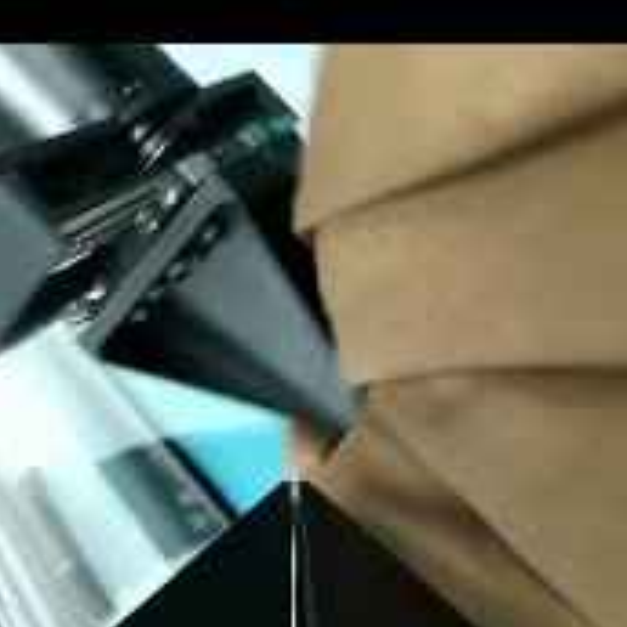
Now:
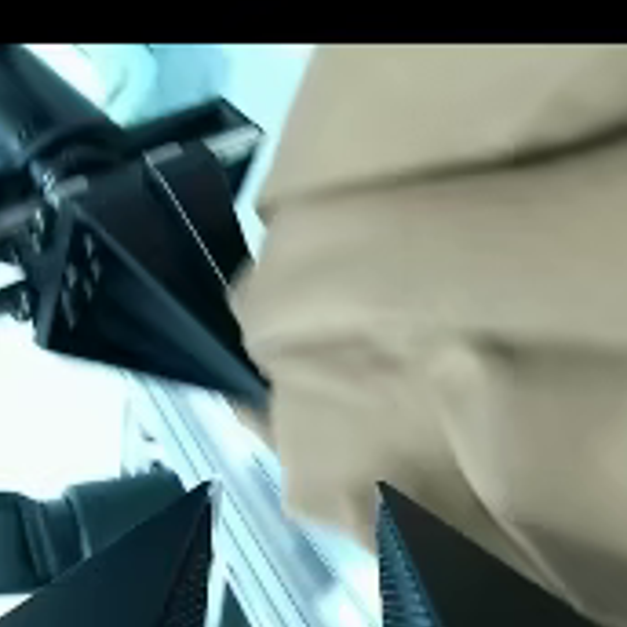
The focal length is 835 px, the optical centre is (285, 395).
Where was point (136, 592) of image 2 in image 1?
on the gripper
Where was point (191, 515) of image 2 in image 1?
on the gripper
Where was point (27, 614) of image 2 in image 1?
on the gripper
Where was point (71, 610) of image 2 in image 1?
on the gripper
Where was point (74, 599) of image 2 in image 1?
on the gripper
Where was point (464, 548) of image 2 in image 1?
on the gripper
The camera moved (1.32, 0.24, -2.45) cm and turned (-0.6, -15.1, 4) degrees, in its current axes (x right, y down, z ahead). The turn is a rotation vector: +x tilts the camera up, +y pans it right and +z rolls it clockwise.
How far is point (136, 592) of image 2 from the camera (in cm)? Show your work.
Match in image 1: it moves with the camera, so can't triangulate
Depth ≈ 11.6 cm
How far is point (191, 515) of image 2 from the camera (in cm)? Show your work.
Match in image 1: it moves with the camera, so can't triangulate
Depth ≈ 14.6 cm
